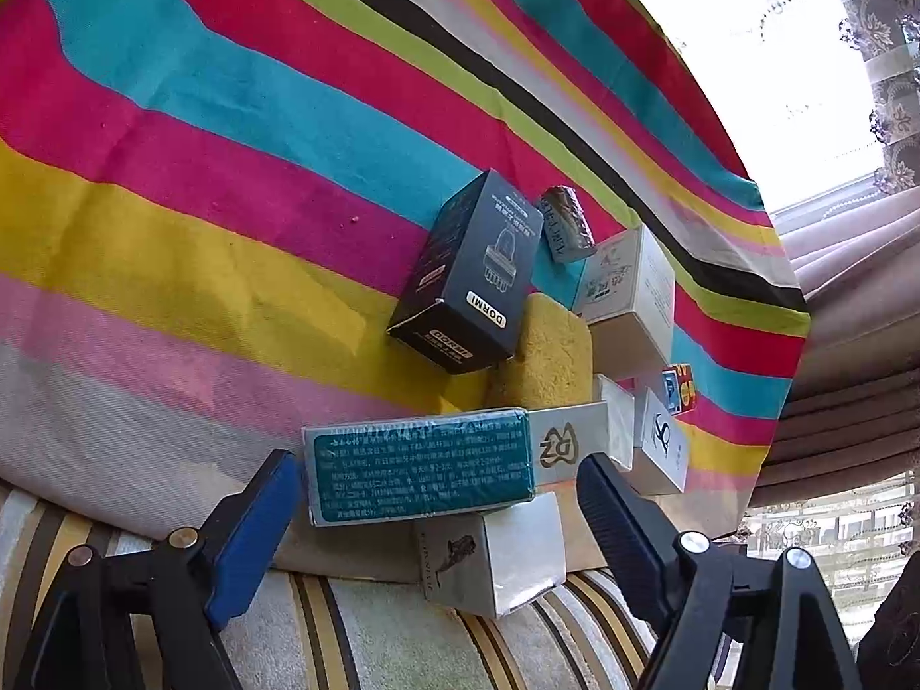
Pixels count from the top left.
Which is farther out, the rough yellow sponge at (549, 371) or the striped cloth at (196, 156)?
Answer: the rough yellow sponge
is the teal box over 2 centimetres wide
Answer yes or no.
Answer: yes
